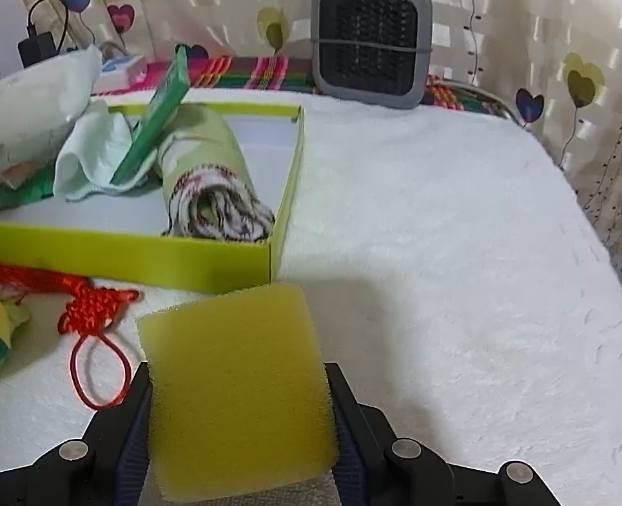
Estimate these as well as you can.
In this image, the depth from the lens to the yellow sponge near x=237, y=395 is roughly 9.7 cm.
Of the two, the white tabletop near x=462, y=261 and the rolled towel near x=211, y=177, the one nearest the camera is the rolled towel.
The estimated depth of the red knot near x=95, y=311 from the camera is 16.2 cm.
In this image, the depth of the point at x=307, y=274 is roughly 20.0 cm.
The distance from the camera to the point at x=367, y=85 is 36.3 cm.
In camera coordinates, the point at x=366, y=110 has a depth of 36.0 cm.
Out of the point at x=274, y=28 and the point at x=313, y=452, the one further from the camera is the point at x=274, y=28.
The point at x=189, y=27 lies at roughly 45.6 cm from the camera.
